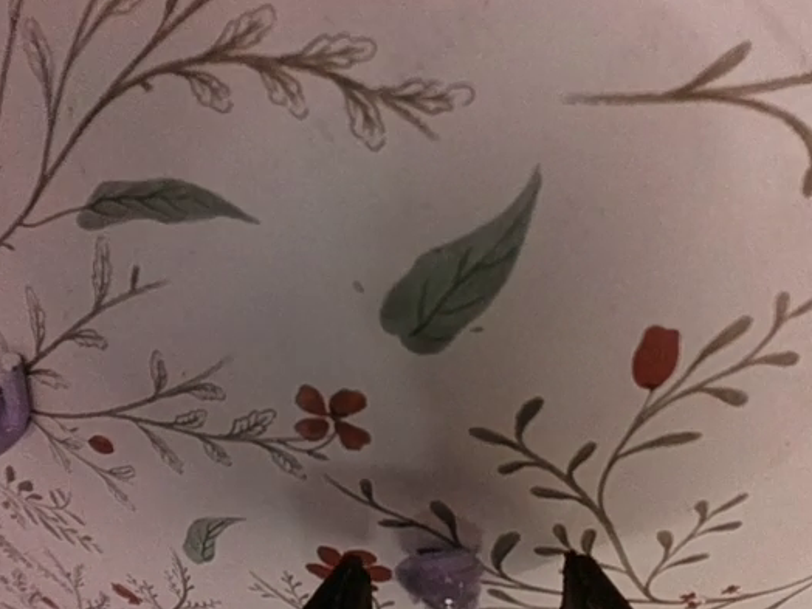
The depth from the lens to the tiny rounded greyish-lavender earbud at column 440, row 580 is 0.096 meters.
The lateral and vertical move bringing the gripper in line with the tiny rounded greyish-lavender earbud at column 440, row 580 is 0.005 meters to the left and 0.003 meters down.
